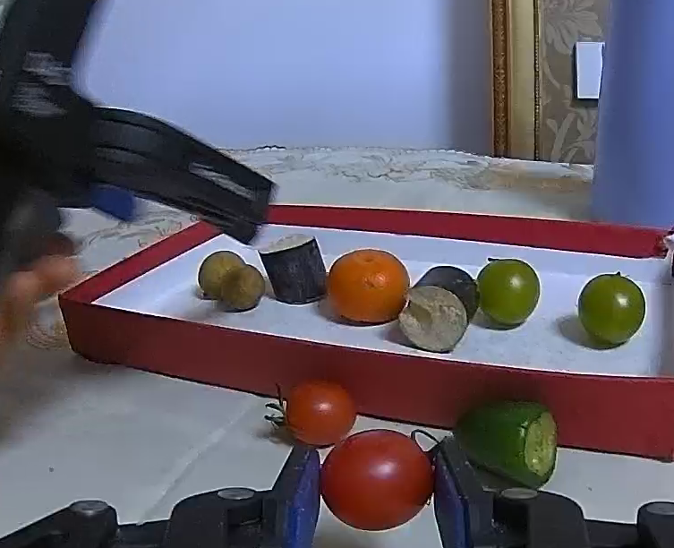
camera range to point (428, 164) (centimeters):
76.0
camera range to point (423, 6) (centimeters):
106.4
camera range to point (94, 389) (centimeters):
31.6
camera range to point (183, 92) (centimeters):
121.4
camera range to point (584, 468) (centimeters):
22.8
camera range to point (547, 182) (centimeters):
66.0
